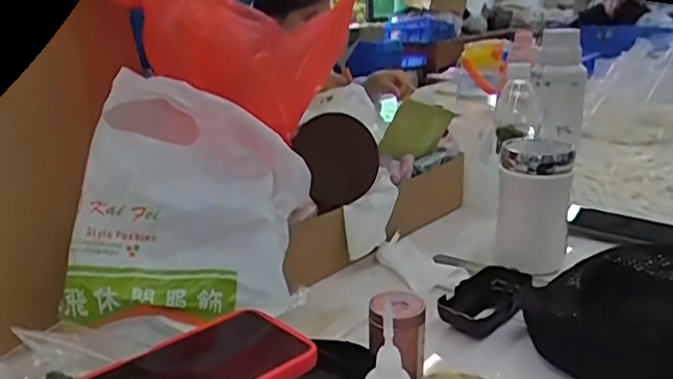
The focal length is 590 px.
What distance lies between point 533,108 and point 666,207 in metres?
0.24

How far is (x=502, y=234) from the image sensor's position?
676 millimetres

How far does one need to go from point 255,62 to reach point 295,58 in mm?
39

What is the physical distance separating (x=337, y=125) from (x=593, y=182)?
0.48m

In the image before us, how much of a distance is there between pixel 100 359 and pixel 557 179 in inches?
17.83

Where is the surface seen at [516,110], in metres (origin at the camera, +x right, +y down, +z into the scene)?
(0.264, -0.116, 0.873)

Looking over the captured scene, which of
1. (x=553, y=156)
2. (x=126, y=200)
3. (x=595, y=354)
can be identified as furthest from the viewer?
(x=553, y=156)

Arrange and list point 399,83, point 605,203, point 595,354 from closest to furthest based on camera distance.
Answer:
point 595,354 < point 605,203 < point 399,83

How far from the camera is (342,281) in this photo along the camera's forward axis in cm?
64.7

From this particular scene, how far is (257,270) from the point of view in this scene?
524 millimetres

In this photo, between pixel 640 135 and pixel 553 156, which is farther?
pixel 640 135

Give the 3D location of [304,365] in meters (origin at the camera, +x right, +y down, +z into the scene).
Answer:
(-0.020, 0.112, 0.377)

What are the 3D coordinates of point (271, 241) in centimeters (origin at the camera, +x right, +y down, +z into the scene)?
(-5.9, 4.6, 53.5)

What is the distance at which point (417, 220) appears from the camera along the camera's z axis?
0.97m

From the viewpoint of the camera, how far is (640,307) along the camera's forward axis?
1.444 feet

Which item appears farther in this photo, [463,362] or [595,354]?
[463,362]

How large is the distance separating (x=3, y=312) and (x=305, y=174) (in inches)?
12.25

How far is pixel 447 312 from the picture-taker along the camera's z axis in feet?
1.78

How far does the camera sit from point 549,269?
0.67 m

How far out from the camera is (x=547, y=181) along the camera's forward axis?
2.007 ft

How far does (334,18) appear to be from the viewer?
606mm

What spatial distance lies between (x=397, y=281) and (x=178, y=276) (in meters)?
0.25

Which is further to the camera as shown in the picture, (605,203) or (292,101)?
(605,203)
